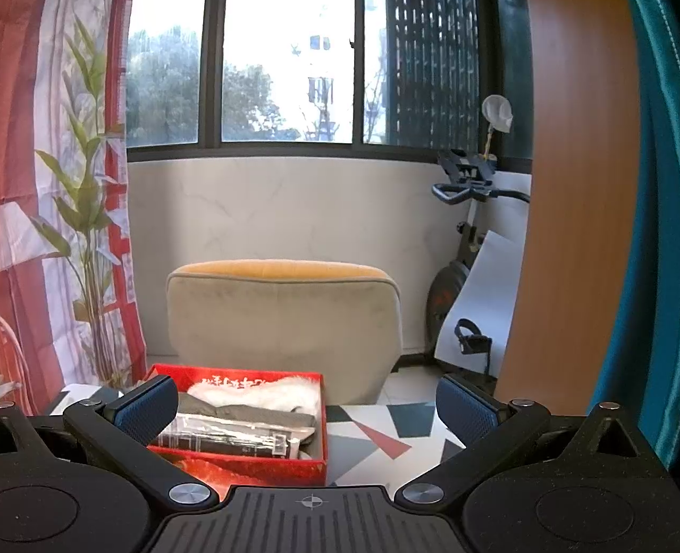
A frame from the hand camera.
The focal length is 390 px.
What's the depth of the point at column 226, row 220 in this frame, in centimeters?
184
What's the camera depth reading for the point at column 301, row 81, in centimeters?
186
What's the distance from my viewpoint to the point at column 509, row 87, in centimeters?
187
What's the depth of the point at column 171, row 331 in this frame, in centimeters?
74
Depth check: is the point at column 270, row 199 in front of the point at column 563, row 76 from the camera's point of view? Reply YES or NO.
NO.
